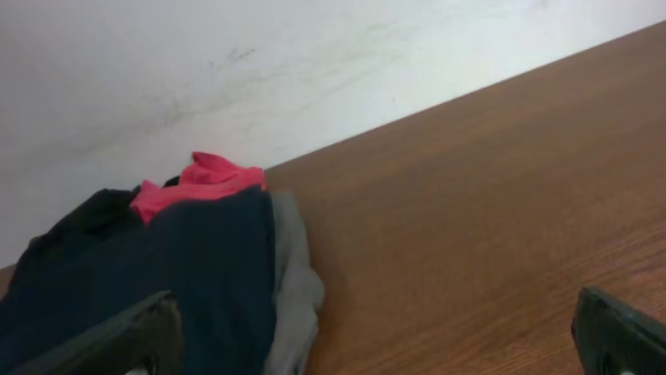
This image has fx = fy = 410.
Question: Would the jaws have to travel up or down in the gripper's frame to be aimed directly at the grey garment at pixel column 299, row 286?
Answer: Down

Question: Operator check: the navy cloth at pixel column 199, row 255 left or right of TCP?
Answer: Left

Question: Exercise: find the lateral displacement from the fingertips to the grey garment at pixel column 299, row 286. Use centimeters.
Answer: 6.5 cm to the left

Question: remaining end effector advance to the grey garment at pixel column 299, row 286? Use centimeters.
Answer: 18.4 cm

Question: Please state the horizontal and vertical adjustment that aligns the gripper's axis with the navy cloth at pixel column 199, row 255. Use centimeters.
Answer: 16.5 cm to the left, 16.2 cm down

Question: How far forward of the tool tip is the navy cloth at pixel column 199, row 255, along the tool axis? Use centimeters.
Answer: 22.6 cm

